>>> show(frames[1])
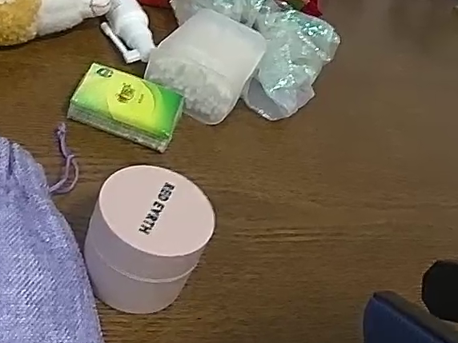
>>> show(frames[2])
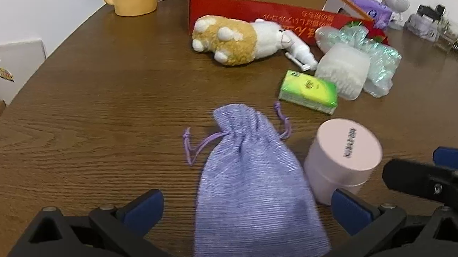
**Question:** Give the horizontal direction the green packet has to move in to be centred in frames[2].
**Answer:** left

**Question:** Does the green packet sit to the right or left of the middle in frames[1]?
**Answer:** left

